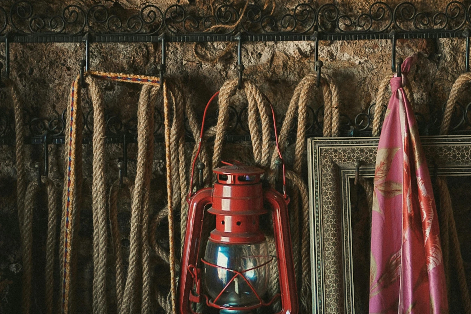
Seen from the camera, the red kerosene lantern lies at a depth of 93.9 centimeters.
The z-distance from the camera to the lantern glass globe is 93.9 centimeters.
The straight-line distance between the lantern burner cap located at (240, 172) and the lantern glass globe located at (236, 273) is 12.7 centimeters.
